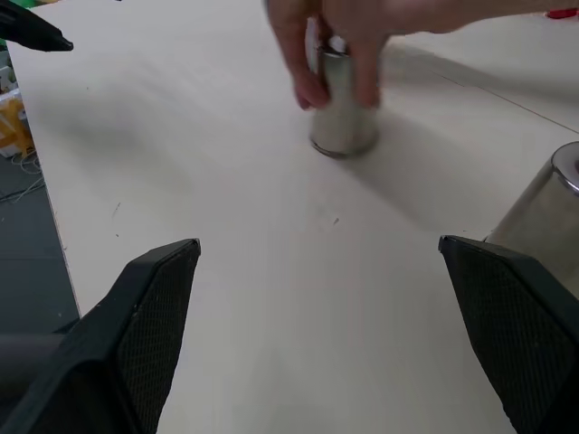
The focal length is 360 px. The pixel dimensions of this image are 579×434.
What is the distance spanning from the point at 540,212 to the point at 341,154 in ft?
0.52

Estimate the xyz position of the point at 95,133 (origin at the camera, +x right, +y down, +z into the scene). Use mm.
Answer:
(-184, -80, 346)

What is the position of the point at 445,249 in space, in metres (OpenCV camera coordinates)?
(0.046, 0.010, 0.102)

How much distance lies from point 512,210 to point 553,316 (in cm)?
14.7

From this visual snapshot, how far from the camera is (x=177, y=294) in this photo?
3.30 inches

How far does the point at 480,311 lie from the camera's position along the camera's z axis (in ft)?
0.27

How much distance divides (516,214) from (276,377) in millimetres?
147

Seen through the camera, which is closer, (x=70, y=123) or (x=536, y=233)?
(x=536, y=233)

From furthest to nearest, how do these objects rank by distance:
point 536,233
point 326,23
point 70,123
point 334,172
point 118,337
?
point 70,123
point 334,172
point 326,23
point 536,233
point 118,337

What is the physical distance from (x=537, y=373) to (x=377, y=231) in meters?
0.18

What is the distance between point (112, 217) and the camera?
0.27m

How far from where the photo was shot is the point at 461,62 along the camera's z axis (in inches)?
15.33

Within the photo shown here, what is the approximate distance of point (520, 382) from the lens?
0.222 ft

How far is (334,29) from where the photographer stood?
21.2 cm

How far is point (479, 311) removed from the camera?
0.269ft

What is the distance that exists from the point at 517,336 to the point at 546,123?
0.32m

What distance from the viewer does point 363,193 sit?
26.7 centimetres

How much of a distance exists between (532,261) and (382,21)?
0.524 ft

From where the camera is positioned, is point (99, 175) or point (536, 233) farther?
point (99, 175)

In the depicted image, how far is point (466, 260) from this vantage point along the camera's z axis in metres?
0.09

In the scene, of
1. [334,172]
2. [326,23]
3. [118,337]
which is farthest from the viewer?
[334,172]

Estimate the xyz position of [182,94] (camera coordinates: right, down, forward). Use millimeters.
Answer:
(-109, -130, 381)

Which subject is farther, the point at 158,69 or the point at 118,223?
the point at 158,69
